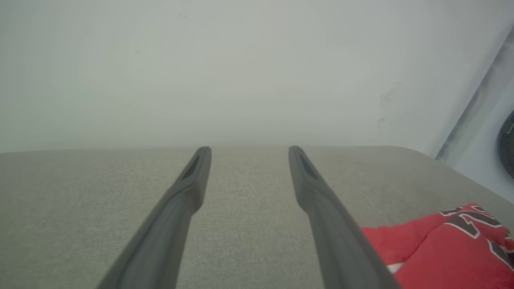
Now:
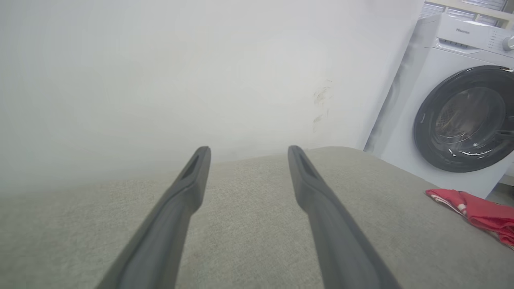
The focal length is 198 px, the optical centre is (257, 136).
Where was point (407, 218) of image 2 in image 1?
[443, 206]
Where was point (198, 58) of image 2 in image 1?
[281, 64]
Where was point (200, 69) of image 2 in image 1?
[281, 72]
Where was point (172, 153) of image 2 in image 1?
[253, 135]
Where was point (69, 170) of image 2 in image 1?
[190, 138]
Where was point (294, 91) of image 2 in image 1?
[361, 91]
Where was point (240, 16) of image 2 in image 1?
[318, 29]
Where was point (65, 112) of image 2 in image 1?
[193, 100]
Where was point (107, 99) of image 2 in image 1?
[218, 93]
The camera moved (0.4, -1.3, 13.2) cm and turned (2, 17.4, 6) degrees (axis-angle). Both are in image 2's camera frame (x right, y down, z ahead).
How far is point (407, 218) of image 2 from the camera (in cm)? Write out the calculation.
Same point in image 1: (443, 206)
Lens distortion: too large to triangulate
Depth ≈ 28.6 cm
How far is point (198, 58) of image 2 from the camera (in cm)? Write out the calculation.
Same point in image 1: (281, 64)
Lens distortion: small
With the camera's turn undone = (281, 64) rotated by (-2, -17.4, -6) degrees = (213, 72)
Disparity in x = 213 - 198 = 15 px
Pixels from centre = 213 - 257 = -44 px
Depth = (focal length · move right - pixels from centre · move ahead) / disparity = (198 · 0.4 - (-44) · 13.2) / 15 = (79.2 - (-580.8)) / 15 = 660 / 15 = 44.0 cm
